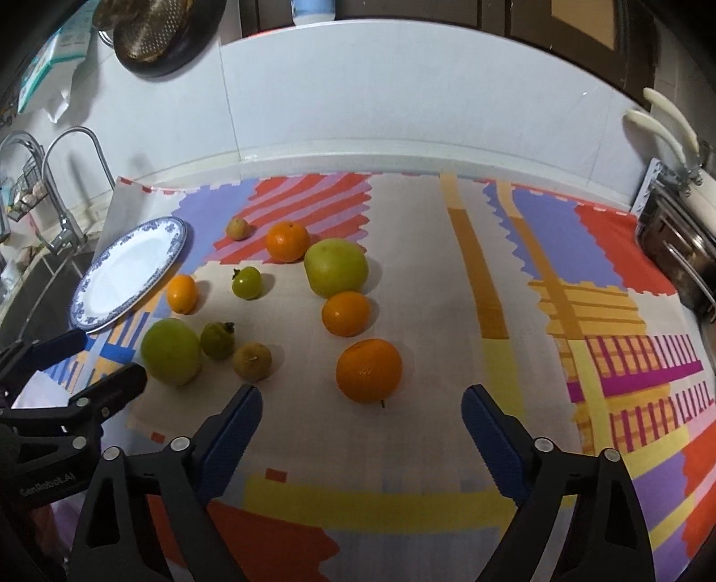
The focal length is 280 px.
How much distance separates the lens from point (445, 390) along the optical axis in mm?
177

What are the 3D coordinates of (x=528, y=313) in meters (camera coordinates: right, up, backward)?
(0.150, -0.005, -0.216)

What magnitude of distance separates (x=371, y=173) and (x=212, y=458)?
15.53 inches

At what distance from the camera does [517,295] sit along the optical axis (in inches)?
9.08

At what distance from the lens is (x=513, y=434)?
70mm

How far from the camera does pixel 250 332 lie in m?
0.211

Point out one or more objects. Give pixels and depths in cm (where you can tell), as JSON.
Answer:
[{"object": "white tiled wall", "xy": [402, 90], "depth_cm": 28.1}, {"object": "dark pan", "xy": [195, 44]}, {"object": "big orange", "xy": [368, 369], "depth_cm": 15.5}, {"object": "curved faucet", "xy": [73, 129]}, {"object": "blue-rimmed white plate", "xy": [175, 233], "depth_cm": 30.1}]

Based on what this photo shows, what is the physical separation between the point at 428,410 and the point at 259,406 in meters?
0.112

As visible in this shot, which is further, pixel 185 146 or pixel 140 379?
pixel 185 146

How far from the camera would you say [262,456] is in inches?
5.86

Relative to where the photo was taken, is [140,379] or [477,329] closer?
[140,379]

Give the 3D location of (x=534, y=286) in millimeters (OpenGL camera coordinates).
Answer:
(173, 22, -238)

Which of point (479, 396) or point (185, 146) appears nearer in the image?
point (479, 396)

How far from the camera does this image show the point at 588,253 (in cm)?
27.7

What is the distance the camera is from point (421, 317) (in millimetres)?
218

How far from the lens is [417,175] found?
0.363 metres

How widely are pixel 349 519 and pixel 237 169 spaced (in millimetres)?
467

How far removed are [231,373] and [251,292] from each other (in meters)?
0.072
